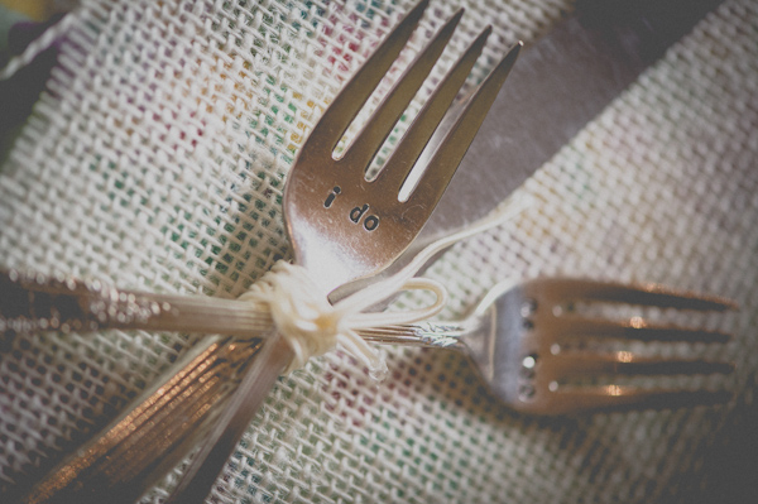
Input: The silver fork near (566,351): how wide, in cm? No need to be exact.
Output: 3 cm
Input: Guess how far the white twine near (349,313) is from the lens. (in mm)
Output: 82 mm
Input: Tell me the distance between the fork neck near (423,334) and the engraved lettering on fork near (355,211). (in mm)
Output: 26 mm
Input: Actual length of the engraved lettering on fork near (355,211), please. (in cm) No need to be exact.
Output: 1 cm
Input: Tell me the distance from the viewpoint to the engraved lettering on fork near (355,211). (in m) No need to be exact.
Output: 0.09 m
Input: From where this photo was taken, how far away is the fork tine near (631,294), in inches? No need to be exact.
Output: 4 in
